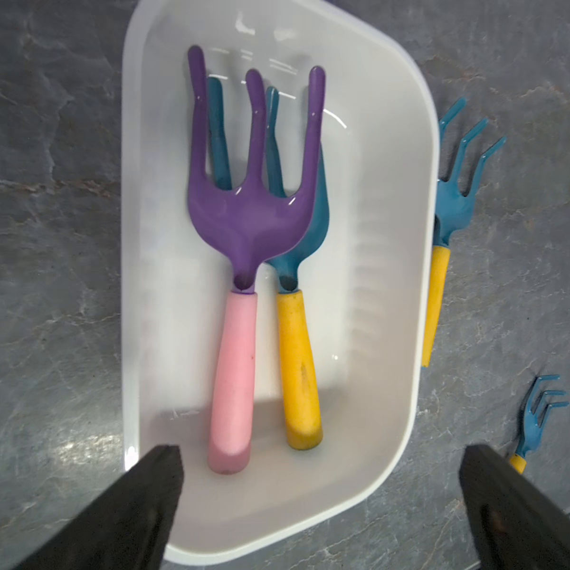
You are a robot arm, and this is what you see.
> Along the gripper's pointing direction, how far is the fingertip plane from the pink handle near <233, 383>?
About 76 mm
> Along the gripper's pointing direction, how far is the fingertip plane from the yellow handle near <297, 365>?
About 99 mm
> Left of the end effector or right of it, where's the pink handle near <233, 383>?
Left
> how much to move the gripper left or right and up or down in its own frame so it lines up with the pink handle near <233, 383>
Left by 46 mm / down by 43 mm
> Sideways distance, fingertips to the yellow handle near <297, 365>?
Left by 11 mm
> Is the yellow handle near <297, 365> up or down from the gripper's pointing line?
Down
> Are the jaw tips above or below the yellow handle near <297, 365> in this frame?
Below
